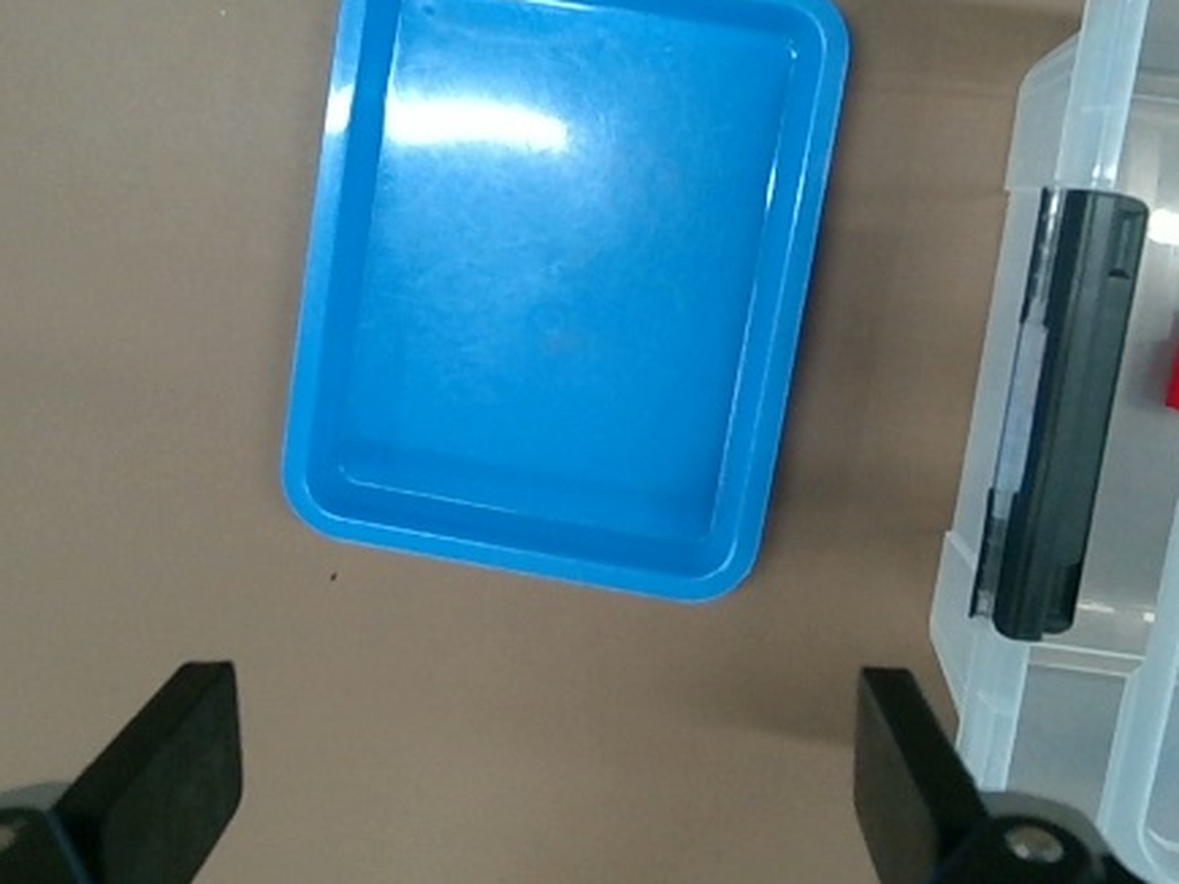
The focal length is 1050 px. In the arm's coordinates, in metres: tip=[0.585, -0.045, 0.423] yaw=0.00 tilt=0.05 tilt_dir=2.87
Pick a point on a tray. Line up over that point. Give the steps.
Tray: at (551, 294)
Where the gripper would land: (634, 387)
Error right in the picture: about -0.045 m
Error up in the picture: about 0.052 m
Picture right, in the arm's axes = (cos(yaw), sin(yaw)) = (cos(0.00), sin(0.00)) = (1.000, 0.000)
Picture up, in the arm's axes = (-sin(yaw), cos(yaw)) = (0.000, 1.000)
Move = error right * picture right + error up * picture up = -0.045 * (1.000, 0.000) + 0.052 * (0.000, 1.000) = (-0.045, 0.052) m
Goal = tip + move = (0.585, -0.045) + (-0.045, 0.052) = (0.540, 0.007) m
Distance to move = sqrt((-0.045)^2 + 0.052^2) = 0.069 m
Lined up already (within 0.02 m)? 0.069 >= 0.02, so no
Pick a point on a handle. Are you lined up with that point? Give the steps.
Handle: at (1066, 416)
Where the gripper would land: (634, 387)
Error right in the picture: about 0.173 m
Error up in the picture: about 0.008 m (measured in the arm's xy plane; from this camera angle, the point appears below the landing spot)
Picture right, in the arm's axes = (cos(yaw), sin(yaw)) = (cos(0.00), sin(0.00)) = (1.000, 0.000)
Picture up, in the arm's axes = (-sin(yaw), cos(yaw)) = (0.000, 1.000)
Move = error right * picture right + error up * picture up = 0.173 * (1.000, 0.000) + 0.008 * (0.000, 1.000) = (0.173, 0.008) m
Goal = tip + move = (0.585, -0.045) + (0.173, 0.008) = (0.758, -0.037) m
Distance to move = sqrt(0.173^2 + 0.008^2) = 0.173 m
Lined up (within 0.02 m)? 0.173 >= 0.02, so no
